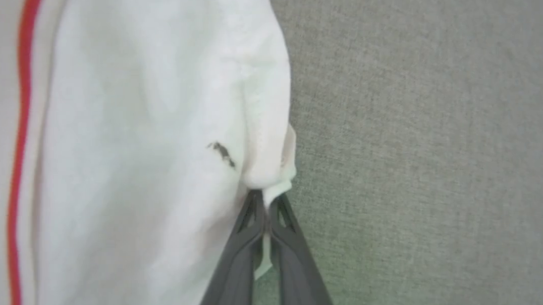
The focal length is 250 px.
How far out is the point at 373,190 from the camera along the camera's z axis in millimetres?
108

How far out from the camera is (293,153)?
100 millimetres

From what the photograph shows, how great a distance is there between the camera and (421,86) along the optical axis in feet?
0.415

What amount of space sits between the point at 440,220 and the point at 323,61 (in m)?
0.091

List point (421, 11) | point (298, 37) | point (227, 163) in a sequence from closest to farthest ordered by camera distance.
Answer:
1. point (227, 163)
2. point (298, 37)
3. point (421, 11)

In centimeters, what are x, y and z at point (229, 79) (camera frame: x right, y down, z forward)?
(-1.6, -2.8, 10.0)

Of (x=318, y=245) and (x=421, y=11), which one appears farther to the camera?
(x=421, y=11)

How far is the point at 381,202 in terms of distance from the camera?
108 mm

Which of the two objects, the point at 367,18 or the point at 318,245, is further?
the point at 367,18

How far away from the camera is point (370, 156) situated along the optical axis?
11.0 cm

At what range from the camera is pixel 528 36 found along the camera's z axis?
172 mm

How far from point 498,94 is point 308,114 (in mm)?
122

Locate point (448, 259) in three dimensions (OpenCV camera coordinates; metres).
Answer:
(0.084, 0.051, 0.111)

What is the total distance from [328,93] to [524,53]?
0.513 feet

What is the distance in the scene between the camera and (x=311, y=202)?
3.97 inches

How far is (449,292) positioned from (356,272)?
51 millimetres

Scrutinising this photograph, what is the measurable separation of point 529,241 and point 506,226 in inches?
0.86

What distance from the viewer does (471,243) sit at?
0.117m

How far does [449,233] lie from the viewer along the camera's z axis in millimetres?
114

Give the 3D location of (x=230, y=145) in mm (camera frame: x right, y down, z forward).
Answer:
(-15, -3, 94)

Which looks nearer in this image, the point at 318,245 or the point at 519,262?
the point at 318,245

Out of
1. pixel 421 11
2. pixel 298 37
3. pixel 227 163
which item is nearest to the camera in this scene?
pixel 227 163

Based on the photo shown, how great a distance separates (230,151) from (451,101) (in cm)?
11.7
